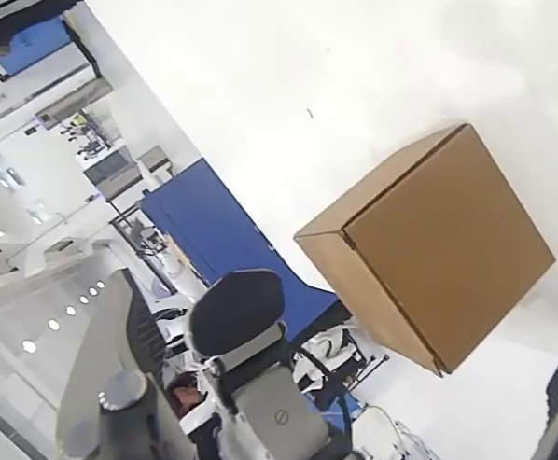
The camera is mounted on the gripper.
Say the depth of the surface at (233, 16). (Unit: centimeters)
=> 33.5 centimeters
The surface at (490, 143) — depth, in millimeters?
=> 190 millimeters
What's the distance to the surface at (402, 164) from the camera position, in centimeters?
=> 20.7 centimeters
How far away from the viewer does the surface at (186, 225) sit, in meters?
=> 1.387 meters
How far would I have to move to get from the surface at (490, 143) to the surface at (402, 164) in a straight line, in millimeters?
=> 40 millimeters
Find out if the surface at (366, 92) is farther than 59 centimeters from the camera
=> no
